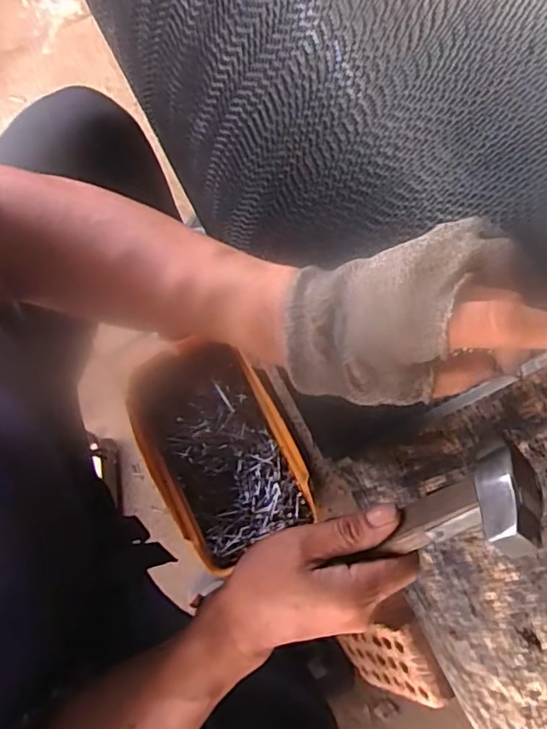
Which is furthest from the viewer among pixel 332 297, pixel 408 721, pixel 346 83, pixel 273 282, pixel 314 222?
pixel 408 721

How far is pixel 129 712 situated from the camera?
36.8cm

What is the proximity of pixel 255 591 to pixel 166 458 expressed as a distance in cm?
21.6

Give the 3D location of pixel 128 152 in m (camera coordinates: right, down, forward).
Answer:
(-0.133, -0.194, 0.560)

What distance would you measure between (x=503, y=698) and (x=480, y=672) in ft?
0.076

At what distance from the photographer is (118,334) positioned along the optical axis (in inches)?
38.48

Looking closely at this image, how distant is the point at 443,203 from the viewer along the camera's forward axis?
35.6 centimetres

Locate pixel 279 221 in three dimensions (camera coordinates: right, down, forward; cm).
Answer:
(0.5, -10.8, 45.6)

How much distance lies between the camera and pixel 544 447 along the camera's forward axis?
1.117 feet

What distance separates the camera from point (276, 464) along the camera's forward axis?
542 mm

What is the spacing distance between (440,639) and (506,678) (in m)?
0.078

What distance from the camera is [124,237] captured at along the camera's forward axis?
14.27 inches

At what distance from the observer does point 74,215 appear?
36.7 cm

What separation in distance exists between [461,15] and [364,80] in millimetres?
64

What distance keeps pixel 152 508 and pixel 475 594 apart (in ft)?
2.006

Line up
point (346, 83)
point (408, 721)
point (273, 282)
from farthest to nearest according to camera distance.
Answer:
point (408, 721) > point (346, 83) > point (273, 282)

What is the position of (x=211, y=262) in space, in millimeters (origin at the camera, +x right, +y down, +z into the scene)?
(-37, -60, 357)

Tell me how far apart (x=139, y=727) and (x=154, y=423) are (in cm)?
26.6

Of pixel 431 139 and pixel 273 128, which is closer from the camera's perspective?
pixel 431 139

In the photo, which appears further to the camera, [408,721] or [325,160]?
[408,721]

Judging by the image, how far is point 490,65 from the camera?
33.6 centimetres

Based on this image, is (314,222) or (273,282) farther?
(314,222)

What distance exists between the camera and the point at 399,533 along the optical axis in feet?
1.134
